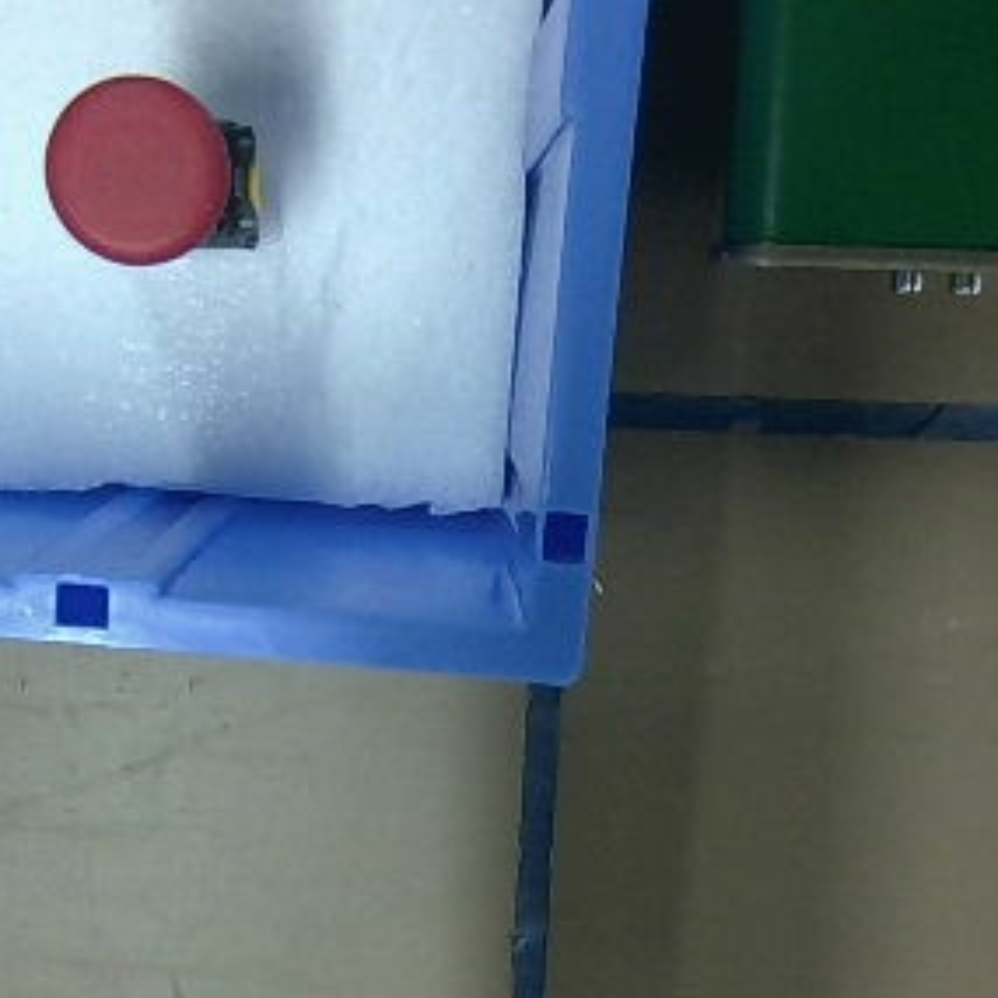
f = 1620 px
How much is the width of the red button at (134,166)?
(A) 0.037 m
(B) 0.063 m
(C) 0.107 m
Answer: A
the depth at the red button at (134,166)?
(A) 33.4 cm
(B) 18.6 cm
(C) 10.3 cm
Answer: A
